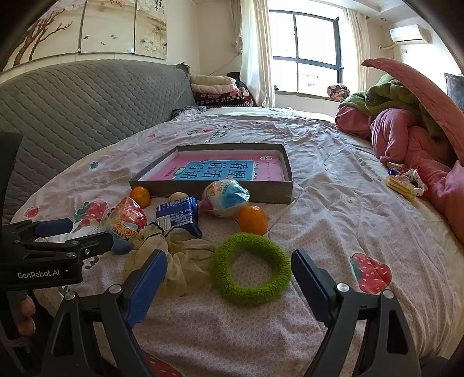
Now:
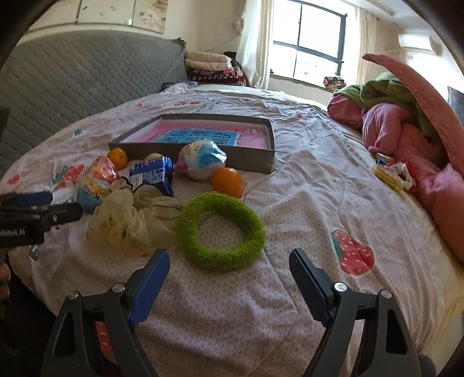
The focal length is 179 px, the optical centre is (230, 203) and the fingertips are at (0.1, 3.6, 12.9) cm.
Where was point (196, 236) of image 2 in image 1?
[230, 276]
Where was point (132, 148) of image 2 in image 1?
[153, 185]
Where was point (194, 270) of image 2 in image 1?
[229, 306]
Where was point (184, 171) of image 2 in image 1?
[209, 211]
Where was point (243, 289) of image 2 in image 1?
[274, 318]
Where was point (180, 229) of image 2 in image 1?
[214, 271]
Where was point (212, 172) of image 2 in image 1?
[236, 211]
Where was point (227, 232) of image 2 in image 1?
[256, 268]
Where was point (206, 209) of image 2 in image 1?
[236, 250]
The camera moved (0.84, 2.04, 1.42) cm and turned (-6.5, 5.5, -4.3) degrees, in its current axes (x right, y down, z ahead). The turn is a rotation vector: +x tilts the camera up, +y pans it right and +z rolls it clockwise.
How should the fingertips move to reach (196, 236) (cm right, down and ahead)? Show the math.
In image 1: (230, 276)
Lens distortion: too large to triangulate
Depth ≈ 14.1 cm
Right of the camera = (x - centre x) × depth / focal length = (196 - 230) × 14.1 / 179 = -2.7 cm
Down from the camera = (y - centre y) × depth / focal length = (236 - 203) × 14.1 / 179 = 2.6 cm
From the fingertips = (right, down, depth) - fingertips = (-2.7, 2.6, 14.1) - (0.1, 3.6, 12.9) = (-2.8, -1.0, 1.2) cm
Between the fingers? maybe
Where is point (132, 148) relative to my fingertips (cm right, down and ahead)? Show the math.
In image 1: (153, 185)
Lens distortion: too large to triangulate
Depth ≈ 26.5 cm
Right of the camera ≈ -16.9 cm
Down from the camera ≈ -9.4 cm
From the fingertips = (right, down, depth) - fingertips = (-16.9, -9.4, 26.5) - (0.1, 3.6, 12.9) = (-17.0, -13.0, 13.6) cm
Between the fingers? no
